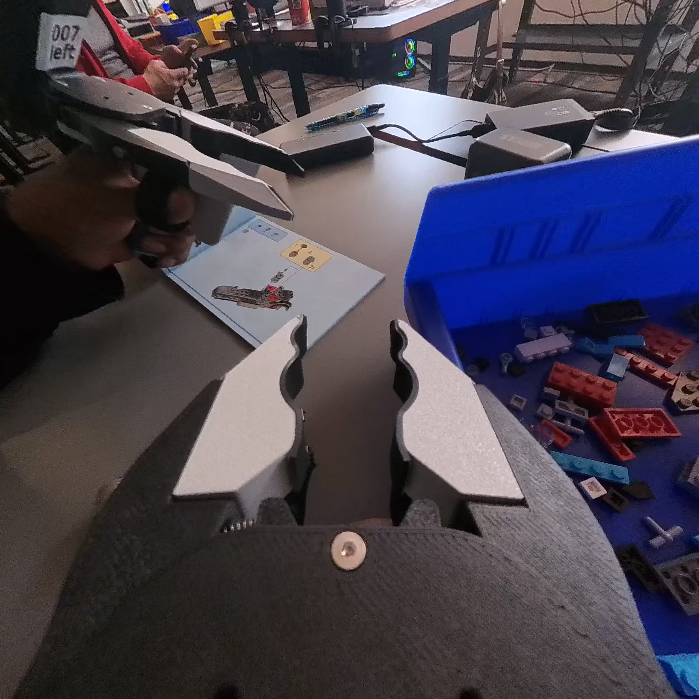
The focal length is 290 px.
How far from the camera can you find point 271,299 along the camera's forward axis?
0.27 m

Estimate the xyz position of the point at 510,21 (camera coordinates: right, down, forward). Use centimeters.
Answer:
(147.0, -299.8, 268.2)

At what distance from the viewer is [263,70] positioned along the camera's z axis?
1411 mm

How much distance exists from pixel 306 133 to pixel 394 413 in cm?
51.8

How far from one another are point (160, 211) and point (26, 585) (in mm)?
232

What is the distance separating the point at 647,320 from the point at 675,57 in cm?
325.1

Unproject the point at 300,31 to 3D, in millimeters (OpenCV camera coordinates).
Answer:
(-176, -1137, 1049)

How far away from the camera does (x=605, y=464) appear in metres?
0.15

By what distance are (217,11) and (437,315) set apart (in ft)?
9.29

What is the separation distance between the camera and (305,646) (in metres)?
0.04

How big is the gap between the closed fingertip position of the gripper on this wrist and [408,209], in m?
0.23

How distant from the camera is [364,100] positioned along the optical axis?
545mm

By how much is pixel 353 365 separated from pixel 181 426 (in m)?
0.15

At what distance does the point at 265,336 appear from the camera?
0.24m

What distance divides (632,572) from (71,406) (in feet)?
1.18

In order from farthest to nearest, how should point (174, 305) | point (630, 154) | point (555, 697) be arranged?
point (174, 305)
point (630, 154)
point (555, 697)

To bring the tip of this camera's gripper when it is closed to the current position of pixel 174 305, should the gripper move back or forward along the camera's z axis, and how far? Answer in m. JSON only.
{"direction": "forward", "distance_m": 0.131}

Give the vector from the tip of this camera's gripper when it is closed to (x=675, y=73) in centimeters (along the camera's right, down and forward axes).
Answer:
(226.7, -190.2, 188.5)

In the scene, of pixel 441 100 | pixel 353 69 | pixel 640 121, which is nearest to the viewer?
pixel 441 100

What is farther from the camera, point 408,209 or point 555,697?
point 408,209

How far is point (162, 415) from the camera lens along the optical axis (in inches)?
8.42

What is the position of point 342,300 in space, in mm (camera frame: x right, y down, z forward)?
(-6, -42, 254)

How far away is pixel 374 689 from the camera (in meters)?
0.04

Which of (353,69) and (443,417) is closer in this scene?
(443,417)

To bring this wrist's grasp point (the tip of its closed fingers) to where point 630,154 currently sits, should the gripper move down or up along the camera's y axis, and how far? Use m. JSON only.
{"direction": "up", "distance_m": 0.080}

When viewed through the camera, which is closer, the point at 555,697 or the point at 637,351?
the point at 555,697

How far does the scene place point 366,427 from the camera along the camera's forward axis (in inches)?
7.38
